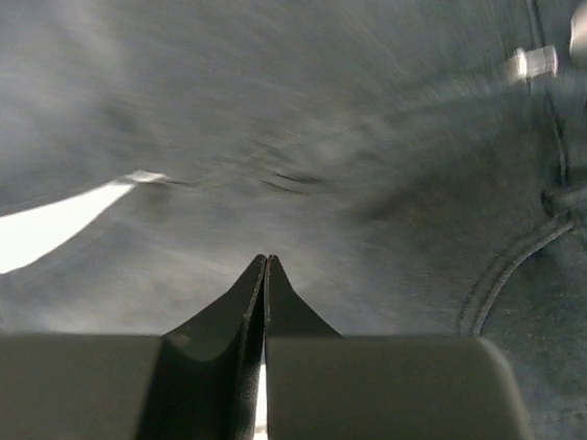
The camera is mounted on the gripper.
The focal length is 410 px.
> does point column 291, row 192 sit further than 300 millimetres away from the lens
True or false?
False.
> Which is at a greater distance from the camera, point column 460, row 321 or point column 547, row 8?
It would be point column 460, row 321.
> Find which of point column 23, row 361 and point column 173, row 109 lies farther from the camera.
Point column 173, row 109 is farther.
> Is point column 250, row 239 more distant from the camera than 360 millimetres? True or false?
False.
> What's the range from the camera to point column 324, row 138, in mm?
It's roughly 225 millimetres from the lens.
